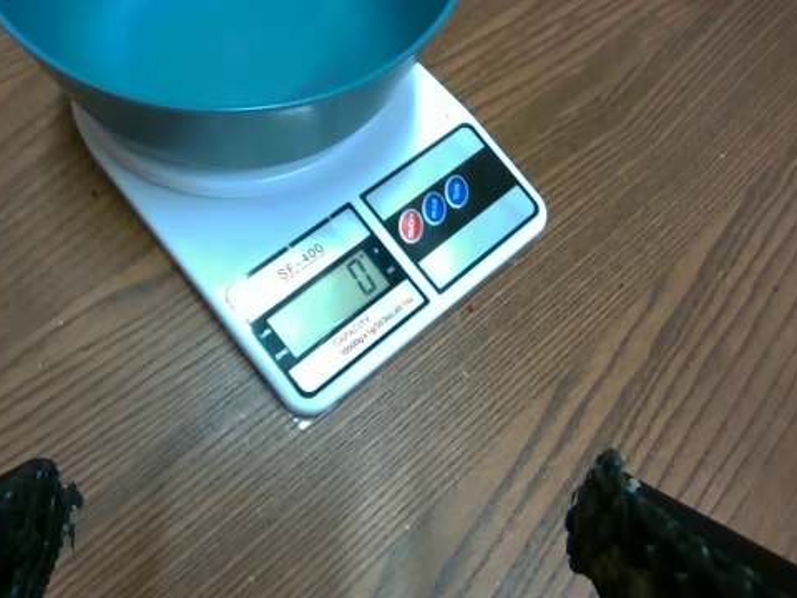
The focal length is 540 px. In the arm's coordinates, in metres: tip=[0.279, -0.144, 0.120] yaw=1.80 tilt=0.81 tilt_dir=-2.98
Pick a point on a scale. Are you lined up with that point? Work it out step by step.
Scale: pixel (334, 246)
Going straight down, the gripper lands at: (304, 494)
Offset right in the picture ≈ 0.009 m
Offset up in the picture ≈ 0.100 m
Picture right, in the arm's axes = (cos(yaw), sin(yaw)) = (cos(1.80), sin(1.80)) = (-0.227, 0.974)
Picture up, in the arm's axes = (-sin(yaw), cos(yaw)) = (-0.974, -0.227)
Move = offset right × picture right + offset up × picture up = 0.009 × (-0.227, 0.974) + 0.100 × (-0.974, -0.227) = (-0.099, -0.014) m
New position = tip + move = (0.279, -0.144) + (-0.099, -0.014) = (0.180, -0.158) m
Length of the move = √((-0.099)² + (-0.014)²) = 0.100 m
Lined up (within 0.02 m)? 0.100 ≥ 0.02, so no
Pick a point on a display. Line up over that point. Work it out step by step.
Display: pixel (352, 283)
Going straight down, the gripper lands at: (304, 494)
Offset right in the picture ≈ 0.017 m
Offset up in the picture ≈ 0.084 m
Picture right, in the arm's axes = (cos(yaw), sin(yaw)) = (cos(1.80), sin(1.80)) = (-0.227, 0.974)
Picture up, in the arm's axes = (-sin(yaw), cos(yaw)) = (-0.974, -0.227)
Move = offset right × picture right + offset up × picture up = 0.017 × (-0.227, 0.974) + 0.084 × (-0.974, -0.227) = (-0.086, -0.003) m
New position = tip + move = (0.279, -0.144) + (-0.086, -0.003) = (0.193, -0.147) m
Length of the move = √((-0.086)² + (-0.003)²) = 0.086 m
Already lined up (within 0.02 m)? 0.086 ≥ 0.02, so no
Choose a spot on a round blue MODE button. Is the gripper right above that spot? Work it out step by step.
Round blue MODE button: pixel (434, 206)
Going straight down, the gripper lands at: (304, 494)
Offset right in the picture ≈ 0.053 m
Offset up in the picture ≈ 0.122 m
Picture right, in the arm's axes = (cos(yaw), sin(yaw)) = (cos(1.80), sin(1.80)) = (-0.227, 0.974)
Picture up, in the arm's axes = (-sin(yaw), cos(yaw)) = (-0.974, -0.227)
Move = offset right × picture right + offset up × picture up = 0.053 × (-0.227, 0.974) + 0.122 × (-0.974, -0.227) = (-0.131, 0.024) m
New position = tip + move = (0.279, -0.144) + (-0.131, 0.024) = (0.148, -0.120) m
Length of the move = √((-0.131)² + 0.024²) = 0.133 m
Lined up (within 0.02 m)? 0.133 ≥ 0.02, so no
